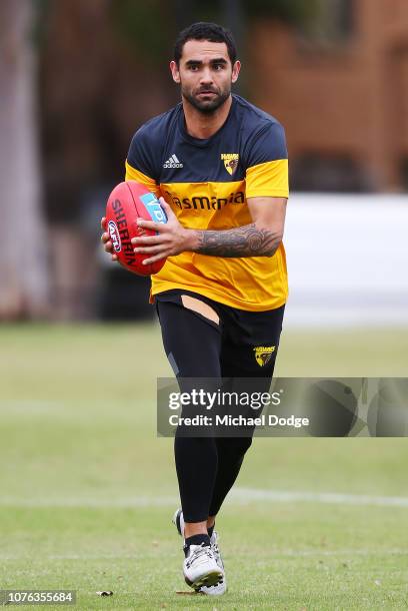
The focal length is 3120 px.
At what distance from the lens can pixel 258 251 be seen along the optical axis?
46.7ft

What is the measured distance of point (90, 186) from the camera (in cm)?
7956

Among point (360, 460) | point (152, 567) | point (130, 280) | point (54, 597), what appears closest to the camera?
point (54, 597)

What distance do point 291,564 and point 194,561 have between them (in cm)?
244

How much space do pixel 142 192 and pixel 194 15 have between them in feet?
186

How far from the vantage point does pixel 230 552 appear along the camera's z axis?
17.5 m

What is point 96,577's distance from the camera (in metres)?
15.0

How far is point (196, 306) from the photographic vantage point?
47.5ft

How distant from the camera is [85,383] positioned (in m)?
38.6

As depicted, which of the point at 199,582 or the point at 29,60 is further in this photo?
the point at 29,60

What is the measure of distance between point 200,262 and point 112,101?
6469 centimetres

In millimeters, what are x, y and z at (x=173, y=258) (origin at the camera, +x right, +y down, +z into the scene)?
(-145, -226, 14844)

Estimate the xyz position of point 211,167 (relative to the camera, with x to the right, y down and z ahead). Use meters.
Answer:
(0.03, -0.65, 14.52)

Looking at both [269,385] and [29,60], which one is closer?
[269,385]

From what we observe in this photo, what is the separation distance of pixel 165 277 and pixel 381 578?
1.77 m

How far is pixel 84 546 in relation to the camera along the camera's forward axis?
59.3 ft

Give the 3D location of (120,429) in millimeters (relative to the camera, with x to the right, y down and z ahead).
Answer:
(-820, 1223, 30625)

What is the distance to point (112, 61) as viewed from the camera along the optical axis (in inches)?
3059

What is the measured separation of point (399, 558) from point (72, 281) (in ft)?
151

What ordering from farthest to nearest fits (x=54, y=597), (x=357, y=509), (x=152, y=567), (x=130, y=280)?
1. (x=130, y=280)
2. (x=357, y=509)
3. (x=152, y=567)
4. (x=54, y=597)

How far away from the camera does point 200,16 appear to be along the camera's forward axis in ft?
232

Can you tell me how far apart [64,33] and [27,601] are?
208 feet

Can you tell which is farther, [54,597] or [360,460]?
[360,460]
